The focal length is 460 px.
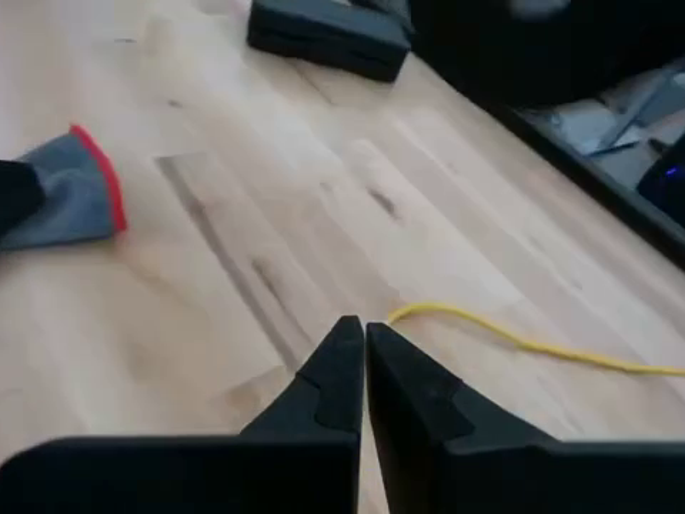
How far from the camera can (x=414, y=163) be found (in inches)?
15.32

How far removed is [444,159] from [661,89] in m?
3.006

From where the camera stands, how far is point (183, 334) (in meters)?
0.221

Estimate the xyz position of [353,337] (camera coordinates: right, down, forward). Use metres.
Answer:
(0.002, 0.016, 0.093)

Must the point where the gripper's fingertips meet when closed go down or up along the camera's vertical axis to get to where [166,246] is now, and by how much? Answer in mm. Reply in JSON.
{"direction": "up", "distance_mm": 25}

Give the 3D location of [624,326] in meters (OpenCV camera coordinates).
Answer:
(0.198, 0.049, 0.331)

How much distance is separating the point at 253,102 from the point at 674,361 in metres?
0.365

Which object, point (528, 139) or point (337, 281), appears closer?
point (337, 281)

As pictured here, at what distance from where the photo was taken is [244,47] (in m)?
0.435

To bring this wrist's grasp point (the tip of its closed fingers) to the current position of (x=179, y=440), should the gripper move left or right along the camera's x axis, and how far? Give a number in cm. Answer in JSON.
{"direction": "left", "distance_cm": 1.8}

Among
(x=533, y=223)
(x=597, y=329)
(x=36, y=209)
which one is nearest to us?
(x=36, y=209)

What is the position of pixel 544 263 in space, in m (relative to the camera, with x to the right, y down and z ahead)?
(0.151, 0.005, 0.351)

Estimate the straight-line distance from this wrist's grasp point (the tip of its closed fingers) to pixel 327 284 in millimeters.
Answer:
162

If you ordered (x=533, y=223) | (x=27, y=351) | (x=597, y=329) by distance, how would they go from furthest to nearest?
(x=533, y=223)
(x=597, y=329)
(x=27, y=351)

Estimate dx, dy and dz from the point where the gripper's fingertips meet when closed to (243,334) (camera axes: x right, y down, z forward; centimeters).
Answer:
(-5.6, 2.0, 12.2)

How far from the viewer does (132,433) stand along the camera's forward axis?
0.184 metres

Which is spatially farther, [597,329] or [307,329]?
[597,329]

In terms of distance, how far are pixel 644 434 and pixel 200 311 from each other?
259 millimetres

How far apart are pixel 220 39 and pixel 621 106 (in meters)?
3.350

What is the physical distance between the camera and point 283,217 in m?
0.297

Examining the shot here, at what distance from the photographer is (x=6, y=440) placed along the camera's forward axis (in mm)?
168

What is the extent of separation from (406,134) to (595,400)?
25.8cm

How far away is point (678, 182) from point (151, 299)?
260.3cm

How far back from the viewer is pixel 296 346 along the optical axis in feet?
0.775

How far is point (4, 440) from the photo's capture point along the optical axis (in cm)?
16.8

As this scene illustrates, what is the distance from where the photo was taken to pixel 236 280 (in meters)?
0.252
